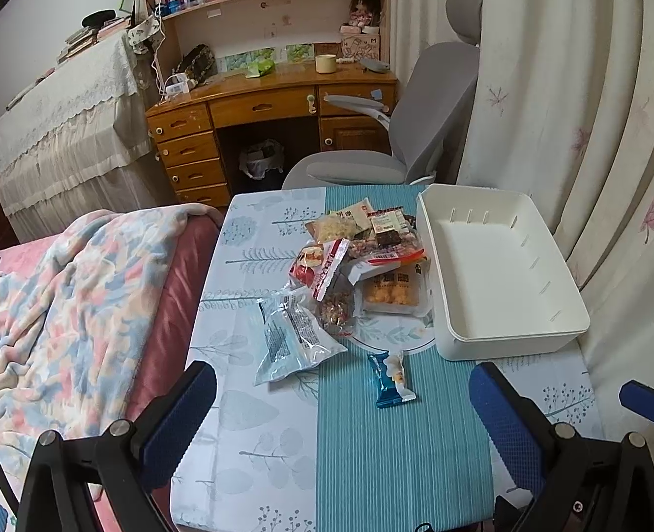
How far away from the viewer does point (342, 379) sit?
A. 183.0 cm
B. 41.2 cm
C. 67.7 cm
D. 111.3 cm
B
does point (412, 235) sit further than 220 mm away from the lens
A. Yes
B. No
A
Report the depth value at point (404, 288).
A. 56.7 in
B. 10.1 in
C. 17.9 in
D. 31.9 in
C
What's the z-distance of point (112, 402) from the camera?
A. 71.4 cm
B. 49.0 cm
B
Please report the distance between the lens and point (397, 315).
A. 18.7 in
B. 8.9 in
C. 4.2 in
A
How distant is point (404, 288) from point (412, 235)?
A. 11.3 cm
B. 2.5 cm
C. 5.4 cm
A
